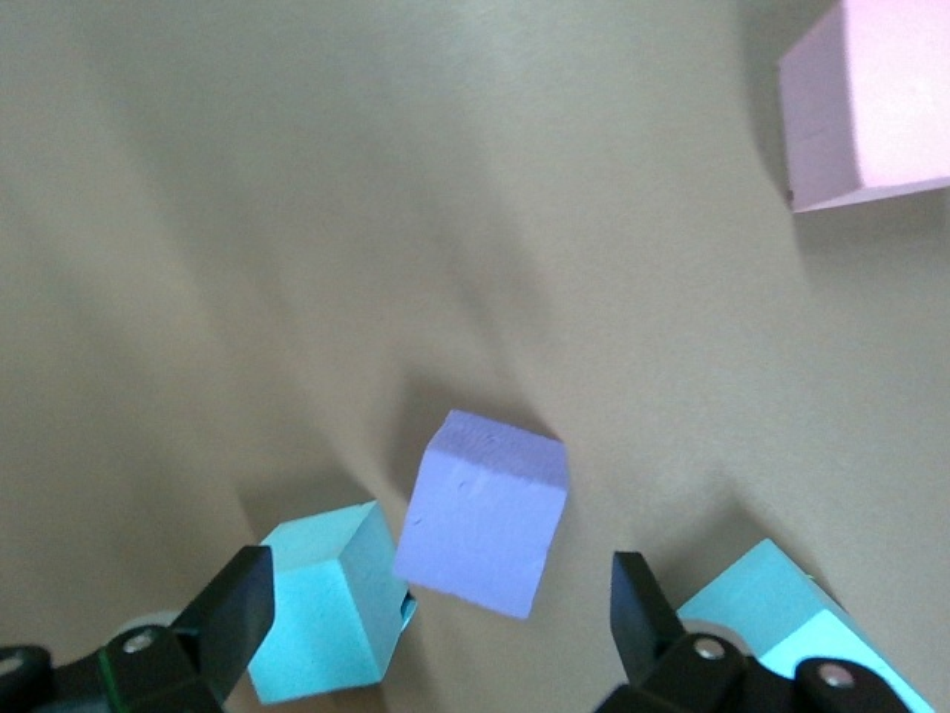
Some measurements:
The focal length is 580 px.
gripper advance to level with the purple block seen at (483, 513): 6.4cm
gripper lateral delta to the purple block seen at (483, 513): 1.2cm to the right
